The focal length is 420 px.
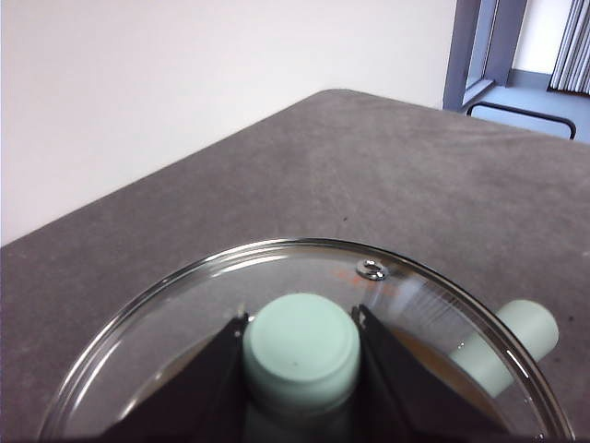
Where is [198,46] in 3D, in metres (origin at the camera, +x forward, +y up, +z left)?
(0.603, 0.251, 0.148)

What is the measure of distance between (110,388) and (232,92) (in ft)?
1.991

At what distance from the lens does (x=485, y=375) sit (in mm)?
149

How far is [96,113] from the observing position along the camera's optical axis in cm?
52.0

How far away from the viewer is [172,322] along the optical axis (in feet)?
0.518

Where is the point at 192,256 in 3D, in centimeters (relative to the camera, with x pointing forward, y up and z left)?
(46.2, -3.8, 12.1)

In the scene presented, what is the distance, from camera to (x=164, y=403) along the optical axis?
0.249ft

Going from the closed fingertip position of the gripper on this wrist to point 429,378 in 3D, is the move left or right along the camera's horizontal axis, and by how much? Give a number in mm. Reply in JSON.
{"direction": "right", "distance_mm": 25}

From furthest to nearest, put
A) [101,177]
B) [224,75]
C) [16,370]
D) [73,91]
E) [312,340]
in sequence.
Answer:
1. [224,75]
2. [101,177]
3. [73,91]
4. [16,370]
5. [312,340]

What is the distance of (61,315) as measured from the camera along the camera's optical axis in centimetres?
39.9

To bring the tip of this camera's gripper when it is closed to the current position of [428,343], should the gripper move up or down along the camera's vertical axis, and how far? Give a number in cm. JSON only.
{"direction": "down", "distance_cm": 1.9}

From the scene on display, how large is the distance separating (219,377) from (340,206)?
0.454 m

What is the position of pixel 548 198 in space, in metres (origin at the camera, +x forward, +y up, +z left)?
(0.524, 0.029, -0.306)

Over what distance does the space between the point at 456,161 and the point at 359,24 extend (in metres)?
0.448

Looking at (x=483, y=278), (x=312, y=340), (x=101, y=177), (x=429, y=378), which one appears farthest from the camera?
(x=101, y=177)

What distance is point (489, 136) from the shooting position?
0.669 meters

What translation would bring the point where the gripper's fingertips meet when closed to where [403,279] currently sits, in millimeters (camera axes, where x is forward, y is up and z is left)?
(40, 3, -42)

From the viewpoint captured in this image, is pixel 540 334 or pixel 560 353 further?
pixel 560 353

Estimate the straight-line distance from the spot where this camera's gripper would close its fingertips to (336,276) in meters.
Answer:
0.046

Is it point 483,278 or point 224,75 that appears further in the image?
point 224,75

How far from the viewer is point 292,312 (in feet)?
0.356

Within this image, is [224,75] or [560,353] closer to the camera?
[560,353]

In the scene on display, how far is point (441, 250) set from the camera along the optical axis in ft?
1.491

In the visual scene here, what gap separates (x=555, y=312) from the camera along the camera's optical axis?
0.382m

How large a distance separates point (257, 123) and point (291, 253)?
0.601 m

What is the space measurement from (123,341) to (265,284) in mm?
57

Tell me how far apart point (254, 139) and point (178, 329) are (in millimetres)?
565
